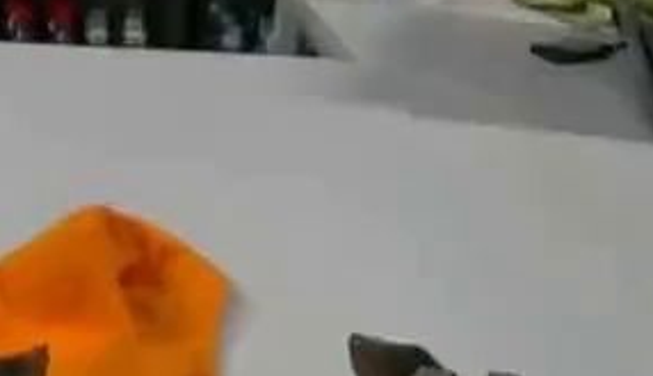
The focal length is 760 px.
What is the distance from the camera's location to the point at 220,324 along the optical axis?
0.34m

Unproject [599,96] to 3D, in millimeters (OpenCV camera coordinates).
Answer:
(236, -80, 726)

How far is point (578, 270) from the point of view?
1.436 ft

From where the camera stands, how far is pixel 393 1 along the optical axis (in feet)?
3.12

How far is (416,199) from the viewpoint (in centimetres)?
48.3

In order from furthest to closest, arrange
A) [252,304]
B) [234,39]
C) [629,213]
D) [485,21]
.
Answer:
[234,39] > [485,21] > [629,213] > [252,304]

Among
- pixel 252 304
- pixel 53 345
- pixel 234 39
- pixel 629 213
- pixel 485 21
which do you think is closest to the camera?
pixel 53 345

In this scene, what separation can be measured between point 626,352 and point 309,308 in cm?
14.7

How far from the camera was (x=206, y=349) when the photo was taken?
1.045ft

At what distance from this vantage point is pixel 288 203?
0.45 meters

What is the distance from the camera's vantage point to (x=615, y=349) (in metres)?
0.38

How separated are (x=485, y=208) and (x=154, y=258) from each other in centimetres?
22.0

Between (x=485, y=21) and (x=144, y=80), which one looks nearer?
(x=144, y=80)

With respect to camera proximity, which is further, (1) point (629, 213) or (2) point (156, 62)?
(2) point (156, 62)

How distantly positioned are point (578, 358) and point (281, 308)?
13.5cm

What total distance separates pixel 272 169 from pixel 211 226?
0.283 feet

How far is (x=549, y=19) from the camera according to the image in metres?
0.97

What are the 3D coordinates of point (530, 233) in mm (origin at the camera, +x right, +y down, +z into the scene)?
(115, 27, 467)

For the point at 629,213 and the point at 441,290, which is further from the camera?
the point at 629,213

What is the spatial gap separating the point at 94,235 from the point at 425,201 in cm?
21.7

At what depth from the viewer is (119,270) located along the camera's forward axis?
34.7 centimetres

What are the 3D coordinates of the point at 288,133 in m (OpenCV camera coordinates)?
(-0.029, -0.039, 0.545)

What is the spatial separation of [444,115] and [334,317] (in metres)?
0.30
